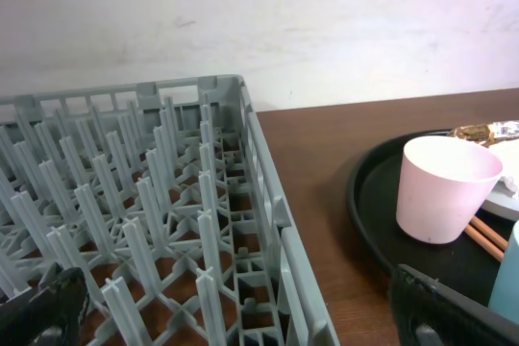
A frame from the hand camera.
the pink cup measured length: 10.1 cm.
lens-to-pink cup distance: 29.7 cm.
